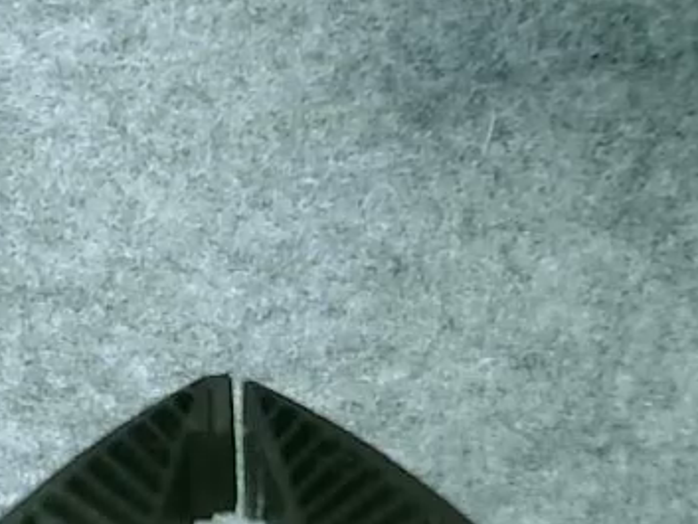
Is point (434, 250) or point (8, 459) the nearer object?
point (434, 250)

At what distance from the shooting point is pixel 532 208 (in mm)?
183

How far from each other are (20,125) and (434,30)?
8.8 centimetres

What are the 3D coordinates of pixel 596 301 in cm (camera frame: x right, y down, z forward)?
(5.1, 0.8, 18.9)

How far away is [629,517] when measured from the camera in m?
0.20

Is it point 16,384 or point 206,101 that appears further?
point 16,384

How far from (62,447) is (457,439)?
0.09 metres

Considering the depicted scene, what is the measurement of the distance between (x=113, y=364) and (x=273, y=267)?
0.04m

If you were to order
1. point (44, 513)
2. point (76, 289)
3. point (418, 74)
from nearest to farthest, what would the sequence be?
point (44, 513), point (418, 74), point (76, 289)

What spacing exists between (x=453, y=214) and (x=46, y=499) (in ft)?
0.35

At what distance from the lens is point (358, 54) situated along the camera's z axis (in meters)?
0.17

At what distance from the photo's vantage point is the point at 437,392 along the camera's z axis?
198 mm

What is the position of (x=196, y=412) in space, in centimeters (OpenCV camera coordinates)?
(-2.1, 2.1, 12.3)

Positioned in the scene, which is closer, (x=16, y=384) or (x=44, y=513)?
(x=44, y=513)

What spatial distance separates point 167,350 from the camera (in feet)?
0.66

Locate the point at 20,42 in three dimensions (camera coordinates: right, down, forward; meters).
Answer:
(-0.067, -0.045, 0.178)

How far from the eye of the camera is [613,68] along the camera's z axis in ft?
0.57

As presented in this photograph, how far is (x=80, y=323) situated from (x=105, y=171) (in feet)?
0.12

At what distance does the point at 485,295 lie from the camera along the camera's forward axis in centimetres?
19.0

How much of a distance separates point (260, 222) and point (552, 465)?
3.32 inches

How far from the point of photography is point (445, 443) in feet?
0.66

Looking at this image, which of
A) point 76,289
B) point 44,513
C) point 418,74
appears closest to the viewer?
point 44,513

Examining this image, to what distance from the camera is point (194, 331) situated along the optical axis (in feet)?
0.65
